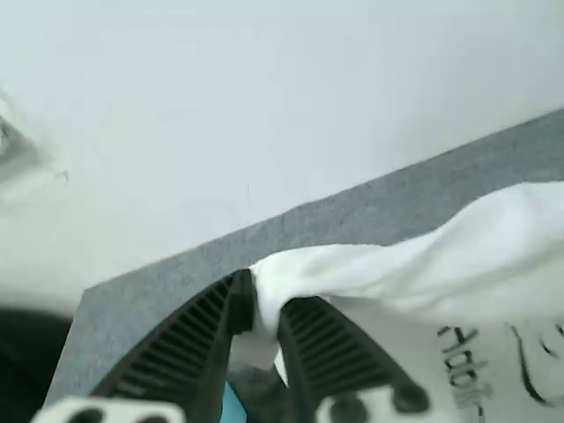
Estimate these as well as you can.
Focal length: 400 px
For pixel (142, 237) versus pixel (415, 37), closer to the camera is pixel (415, 37).
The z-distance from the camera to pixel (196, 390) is 3.3 inches.
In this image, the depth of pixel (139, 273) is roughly 24.1 inches.
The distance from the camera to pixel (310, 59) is 15.7 inches.
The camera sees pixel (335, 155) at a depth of 18.9 inches.
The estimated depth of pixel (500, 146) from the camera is 17.5 inches.
